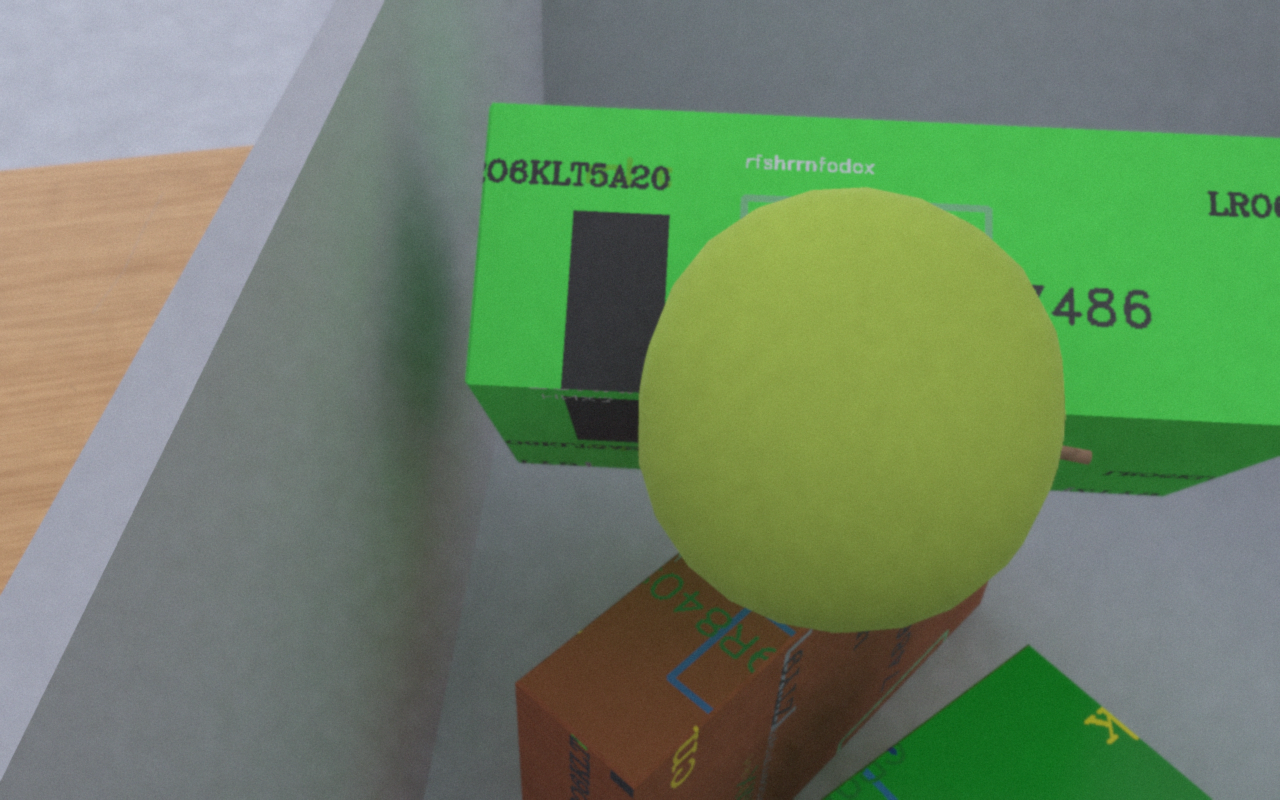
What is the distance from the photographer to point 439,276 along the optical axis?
327mm

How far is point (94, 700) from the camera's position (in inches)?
5.34

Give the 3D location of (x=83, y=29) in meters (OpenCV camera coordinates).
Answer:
(-0.976, -0.650, 2.112)

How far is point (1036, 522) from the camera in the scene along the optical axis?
1.448 ft

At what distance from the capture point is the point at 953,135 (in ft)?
0.858

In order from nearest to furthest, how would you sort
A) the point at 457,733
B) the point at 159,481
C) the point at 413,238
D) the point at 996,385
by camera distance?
1. the point at 159,481
2. the point at 996,385
3. the point at 413,238
4. the point at 457,733

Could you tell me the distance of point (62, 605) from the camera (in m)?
0.132

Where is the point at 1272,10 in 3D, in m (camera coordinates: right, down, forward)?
(0.268, -0.165, 0.510)

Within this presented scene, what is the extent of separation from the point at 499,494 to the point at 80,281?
23.3 centimetres

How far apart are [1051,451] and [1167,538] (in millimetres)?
283

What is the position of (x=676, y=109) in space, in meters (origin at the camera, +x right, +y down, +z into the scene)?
(0.017, -0.134, 0.556)

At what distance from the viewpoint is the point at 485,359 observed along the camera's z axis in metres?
0.252

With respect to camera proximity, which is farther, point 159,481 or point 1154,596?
point 1154,596

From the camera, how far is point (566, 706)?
266mm

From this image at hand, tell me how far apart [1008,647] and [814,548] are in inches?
9.67

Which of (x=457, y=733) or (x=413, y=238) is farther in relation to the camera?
(x=457, y=733)

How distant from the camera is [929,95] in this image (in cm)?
54.5

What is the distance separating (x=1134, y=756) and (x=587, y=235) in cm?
18.1

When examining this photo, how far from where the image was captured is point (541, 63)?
0.539m

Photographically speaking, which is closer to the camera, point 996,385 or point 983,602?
point 996,385

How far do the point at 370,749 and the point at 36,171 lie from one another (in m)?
0.443

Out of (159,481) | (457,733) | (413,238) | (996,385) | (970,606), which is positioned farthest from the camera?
(970,606)

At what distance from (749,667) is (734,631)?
0.010 m
